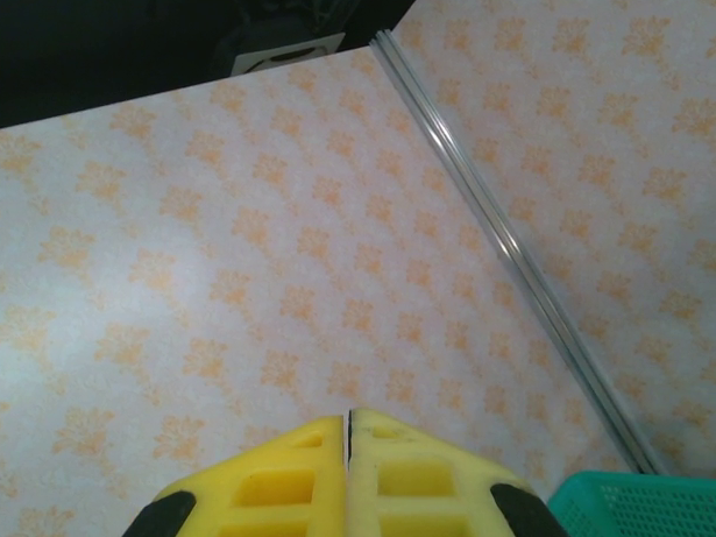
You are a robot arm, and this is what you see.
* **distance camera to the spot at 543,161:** 29.6 in
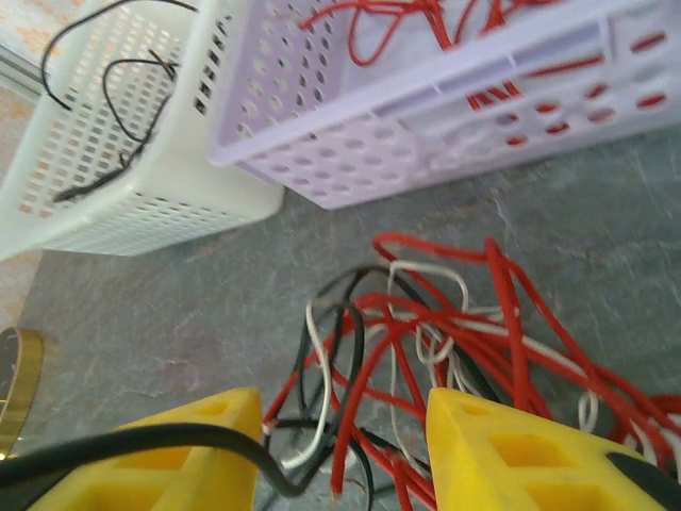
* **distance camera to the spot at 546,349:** 6.0 in
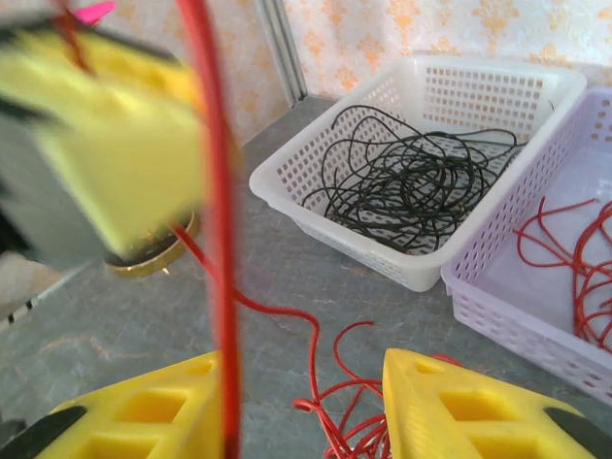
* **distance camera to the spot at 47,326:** 21.1 in
